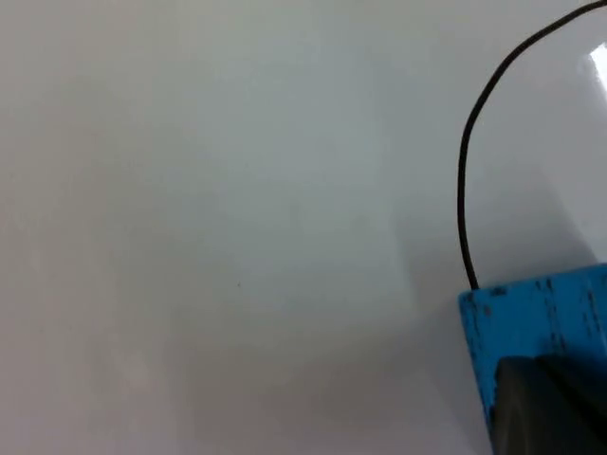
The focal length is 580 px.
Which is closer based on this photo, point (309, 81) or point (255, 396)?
point (255, 396)

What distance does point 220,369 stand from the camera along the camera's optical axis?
14.4 cm

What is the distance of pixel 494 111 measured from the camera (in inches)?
7.04

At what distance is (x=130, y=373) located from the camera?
13.9cm

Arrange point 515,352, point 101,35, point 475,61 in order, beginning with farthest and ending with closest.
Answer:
point 475,61 > point 101,35 > point 515,352

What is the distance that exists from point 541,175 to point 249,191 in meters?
0.089

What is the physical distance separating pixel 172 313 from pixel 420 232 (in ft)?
0.235

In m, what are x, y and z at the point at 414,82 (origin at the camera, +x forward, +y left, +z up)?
(0.174, -0.032, 0.046)

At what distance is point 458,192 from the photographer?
17.0 cm

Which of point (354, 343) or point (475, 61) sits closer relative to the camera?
point (354, 343)

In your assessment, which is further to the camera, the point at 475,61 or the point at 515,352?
the point at 475,61

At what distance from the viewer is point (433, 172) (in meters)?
0.170

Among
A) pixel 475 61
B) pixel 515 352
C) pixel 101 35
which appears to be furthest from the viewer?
pixel 475 61

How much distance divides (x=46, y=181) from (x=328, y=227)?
0.072 m

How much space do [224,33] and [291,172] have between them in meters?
0.044

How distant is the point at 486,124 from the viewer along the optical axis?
17.7 centimetres

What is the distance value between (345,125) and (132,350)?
8.3 cm

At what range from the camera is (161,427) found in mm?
138

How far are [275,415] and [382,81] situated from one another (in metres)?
0.099

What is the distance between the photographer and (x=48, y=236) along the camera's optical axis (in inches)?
5.56

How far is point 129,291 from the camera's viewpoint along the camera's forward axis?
0.469 ft

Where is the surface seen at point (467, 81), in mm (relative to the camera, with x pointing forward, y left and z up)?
(179, -49, 48)

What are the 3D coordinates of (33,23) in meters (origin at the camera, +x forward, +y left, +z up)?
(0.152, 0.071, 0.056)
